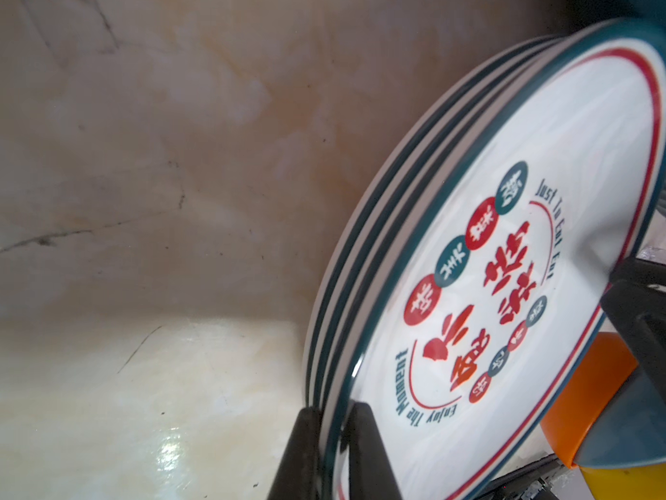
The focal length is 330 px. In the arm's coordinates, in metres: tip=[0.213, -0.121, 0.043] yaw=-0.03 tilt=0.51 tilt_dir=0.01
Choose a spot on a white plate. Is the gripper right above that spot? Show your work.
White plate: pixel (559, 158)
Where the gripper would land: (274, 342)
Offset right in the image ~ 0.105 m
Offset up in the image ~ 0.060 m
Image right, in the arm's axes = (cos(yaw), sin(yaw)) = (cos(-0.03), sin(-0.03)) = (1.000, -0.030)
Image up, in the arm's axes = (-sin(yaw), cos(yaw)) = (0.030, 1.000)
Move = offset right * image right + offset up * image up = 0.105 * (1.000, -0.030) + 0.060 * (0.030, 1.000) = (0.107, 0.057) m
New position = tip + move = (0.213, -0.121) + (0.107, 0.057) = (0.320, -0.064) m
Distance to move = sqrt(0.107**2 + 0.057**2) = 0.121 m
Lined up (within 0.02 m)? 0.121 >= 0.02, so no
